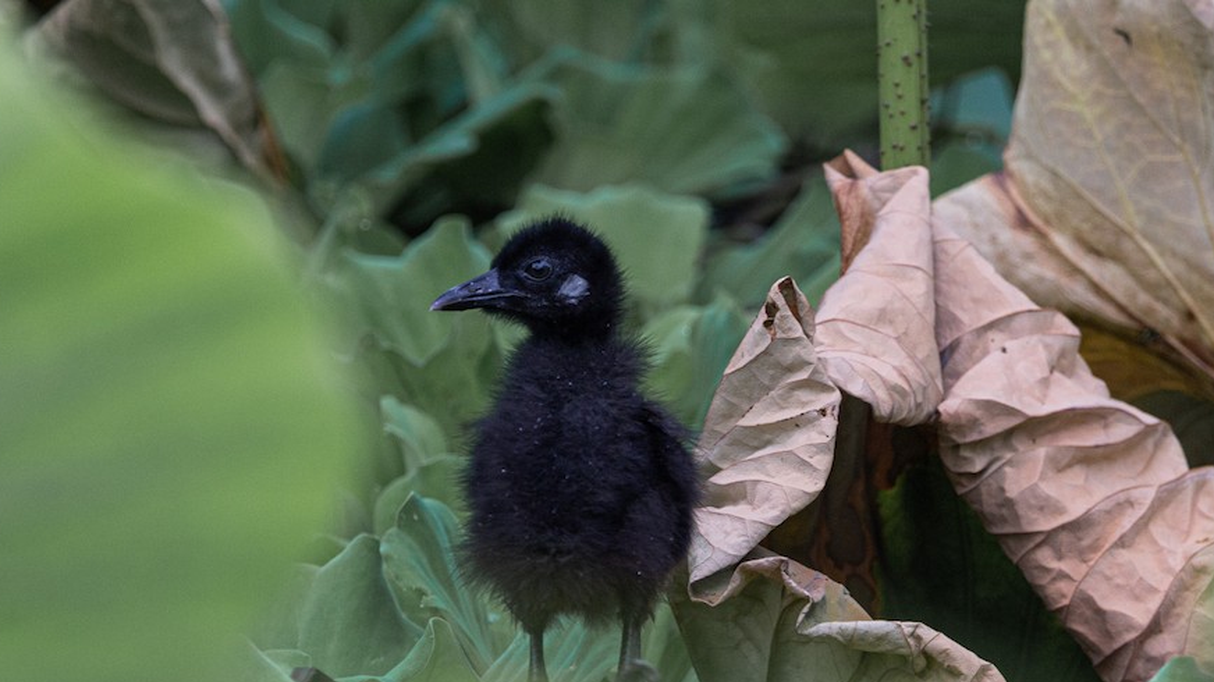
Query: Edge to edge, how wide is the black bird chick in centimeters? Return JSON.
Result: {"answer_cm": 4.6}
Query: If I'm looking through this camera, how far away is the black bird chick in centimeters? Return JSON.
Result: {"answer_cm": 57.9}
